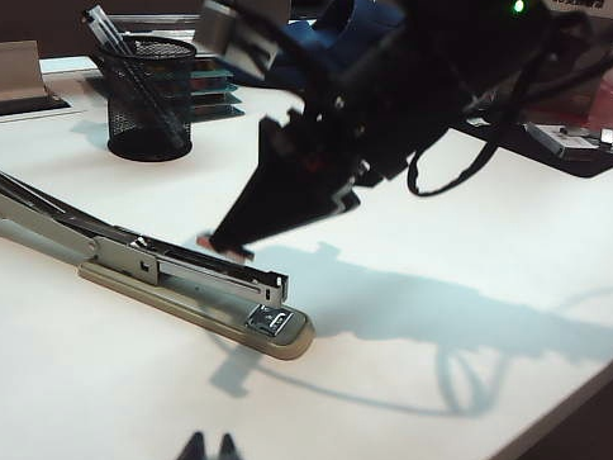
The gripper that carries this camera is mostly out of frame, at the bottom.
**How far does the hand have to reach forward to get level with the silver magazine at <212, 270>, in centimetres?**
Roughly 22.4 centimetres

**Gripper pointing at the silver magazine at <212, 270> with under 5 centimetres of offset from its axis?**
No

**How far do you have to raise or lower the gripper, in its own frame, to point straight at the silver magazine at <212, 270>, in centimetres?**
11.2 centimetres down

